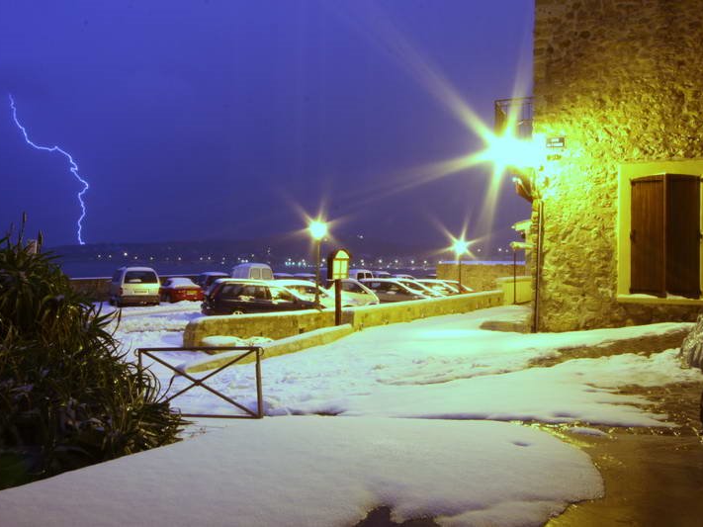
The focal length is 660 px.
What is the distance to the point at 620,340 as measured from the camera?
9350mm

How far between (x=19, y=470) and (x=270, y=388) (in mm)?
4976

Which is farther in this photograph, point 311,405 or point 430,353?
point 430,353

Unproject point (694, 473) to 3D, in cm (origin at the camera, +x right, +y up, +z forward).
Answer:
(226, -138, 434)

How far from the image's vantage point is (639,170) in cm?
1082

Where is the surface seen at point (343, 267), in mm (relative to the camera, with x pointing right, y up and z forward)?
(-192, -97, 15937)

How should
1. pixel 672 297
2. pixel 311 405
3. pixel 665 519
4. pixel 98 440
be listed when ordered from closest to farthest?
1. pixel 665 519
2. pixel 98 440
3. pixel 311 405
4. pixel 672 297

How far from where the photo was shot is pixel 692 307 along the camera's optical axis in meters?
10.6

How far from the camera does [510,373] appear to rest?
8.48 meters

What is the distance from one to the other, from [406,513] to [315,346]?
1000 centimetres

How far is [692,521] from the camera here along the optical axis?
3.47 m

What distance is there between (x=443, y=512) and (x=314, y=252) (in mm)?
17603

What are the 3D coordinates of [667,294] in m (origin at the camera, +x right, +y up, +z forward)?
(5.12, -0.50, 10.68)

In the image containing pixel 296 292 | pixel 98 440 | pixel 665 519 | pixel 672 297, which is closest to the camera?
pixel 665 519

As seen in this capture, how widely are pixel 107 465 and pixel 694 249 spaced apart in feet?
31.5

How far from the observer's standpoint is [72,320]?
18.9ft

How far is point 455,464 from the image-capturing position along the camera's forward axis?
4.23 metres

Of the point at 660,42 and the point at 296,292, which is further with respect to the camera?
the point at 296,292

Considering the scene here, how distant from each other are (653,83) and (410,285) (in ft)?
47.8

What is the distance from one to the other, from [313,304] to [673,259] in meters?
10.7

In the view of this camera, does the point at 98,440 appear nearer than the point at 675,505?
No

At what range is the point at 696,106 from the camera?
1055 cm

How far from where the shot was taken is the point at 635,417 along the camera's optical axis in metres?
5.82
